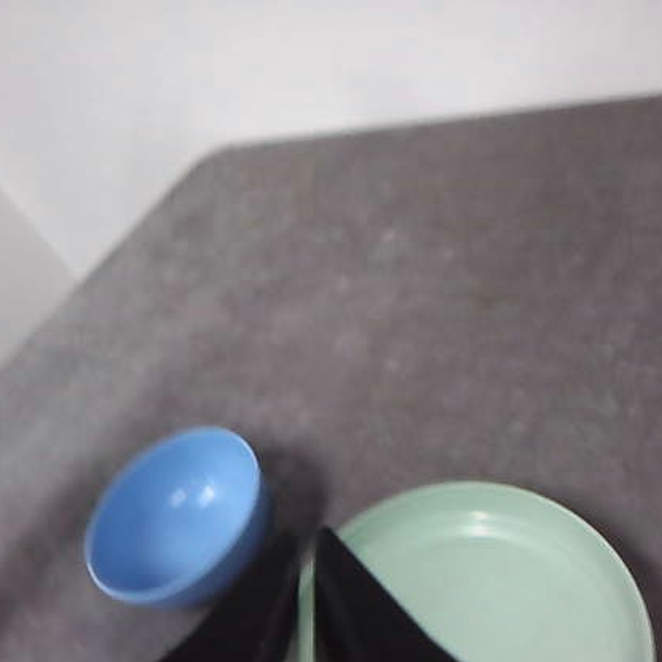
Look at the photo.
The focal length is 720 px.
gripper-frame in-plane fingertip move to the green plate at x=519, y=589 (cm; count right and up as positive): [+12, -19]
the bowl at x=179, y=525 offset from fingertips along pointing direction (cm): 37
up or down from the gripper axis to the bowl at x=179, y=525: down
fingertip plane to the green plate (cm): 23
